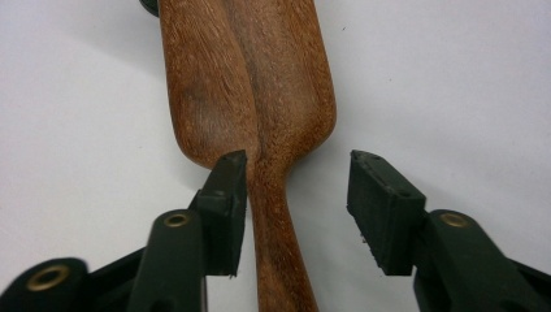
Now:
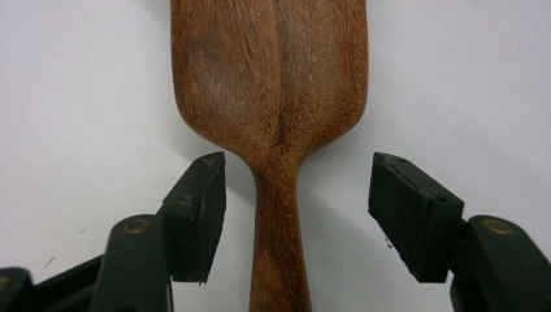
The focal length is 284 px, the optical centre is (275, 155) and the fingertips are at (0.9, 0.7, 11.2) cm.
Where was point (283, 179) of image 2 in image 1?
[271, 189]
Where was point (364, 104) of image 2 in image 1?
[334, 115]
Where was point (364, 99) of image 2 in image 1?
[333, 110]
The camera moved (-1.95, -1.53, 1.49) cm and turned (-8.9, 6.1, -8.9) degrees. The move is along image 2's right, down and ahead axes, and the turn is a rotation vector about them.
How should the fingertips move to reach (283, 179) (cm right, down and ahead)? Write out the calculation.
Same point in image 1: (271, 189)
Lens distortion: small
Corrected for the turn = (271, 189) rotated by (8.9, -6.1, 8.9) degrees = (239, 142)
Disparity in x = 239 - 283 = -44 px
Pixels from centre = 239 - 275 = -36 px
Depth = (focal length * move right - pixels from centre * move ahead) / disparity = (284 * (-1.95) - (-36) * 1.49) / (-44) = (-553.8 - (-53.64)) / (-44) = -500.16 / (-44) = 11.4 cm
Right of the camera = (x - centre x) * depth / focal length = (283 - 275) * 11.4 / 284 = 0.3 cm
Down from the camera = (y - centre y) * depth / focal length = (179 - 155) * 11.4 / 284 = 1.0 cm
Offset = (right, down, depth) - fingertips = (0.3, 1.0, 11.4) - (0.9, 0.7, 11.2) = (-0.6, 0.3, 0.2) cm
Between the fingers? yes
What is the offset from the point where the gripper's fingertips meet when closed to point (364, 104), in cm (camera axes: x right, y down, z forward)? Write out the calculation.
Same point in image 1: (334, 115)
Lens distortion: small
Corrected for the turn = (334, 115) rotated by (8.9, -6.1, 8.9) degrees = (313, 77)
Disparity in x = 313 - 364 = -51 px
Pixels from centre = 313 - 275 = 38 px
Depth = (focal length * move right - pixels from centre * move ahead) / disparity = (284 * (-1.95) - 38 * 1.49) / (-51) = (-553.8 - 56.62) / (-51) = -610.42 / (-51) = 12.0 cm
Right of the camera = (x - centre x) * depth / focal length = (364 - 275) * 12.0 / 284 = 3.8 cm
Down from the camera = (y - centre y) * depth / focal length = (104 - 155) * 12.0 / 284 = -2.2 cm
Offset = (right, down, depth) - fingertips = (3.8, -2.2, 12.0) - (0.9, 0.7, 11.2) = (2.9, -2.9, 0.8) cm
Between the fingers? no
